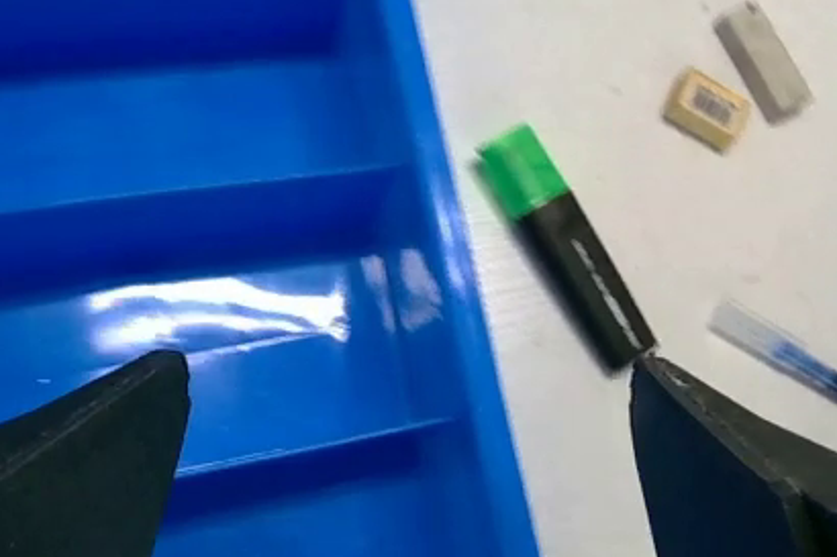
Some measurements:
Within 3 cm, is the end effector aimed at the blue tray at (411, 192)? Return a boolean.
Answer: false
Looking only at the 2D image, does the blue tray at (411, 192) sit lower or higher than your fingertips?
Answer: higher
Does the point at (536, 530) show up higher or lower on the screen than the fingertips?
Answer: lower
